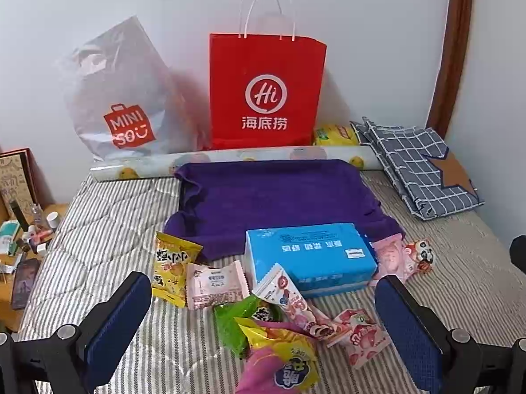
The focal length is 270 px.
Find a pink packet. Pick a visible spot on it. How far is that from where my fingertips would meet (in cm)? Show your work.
Where the fingertips would meet: pixel (262, 269), depth ~ 13.1 cm
Pink packet: pixel (214, 287), depth ~ 29.4 cm
Forward = object depth - fingertip depth = 29.4 - 13.1 = 16.3 cm
Right of the fingertips ~ -5.4 cm
Down from the fingertips ~ 6.5 cm
Straight-line distance = sqrt(forward**2 + right**2 + down**2) = sqrt(16.3**2 + (-5.4)**2 + 6.5**2) = 18.4 cm
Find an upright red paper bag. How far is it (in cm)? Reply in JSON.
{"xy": [266, 92], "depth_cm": 52.2}
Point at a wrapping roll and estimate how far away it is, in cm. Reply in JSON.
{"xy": [230, 158], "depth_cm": 53.0}
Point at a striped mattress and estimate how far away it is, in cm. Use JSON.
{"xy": [88, 234], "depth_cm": 39.1}
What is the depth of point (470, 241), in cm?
43.5
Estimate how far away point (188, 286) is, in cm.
28.7
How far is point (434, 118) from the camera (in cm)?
72.4
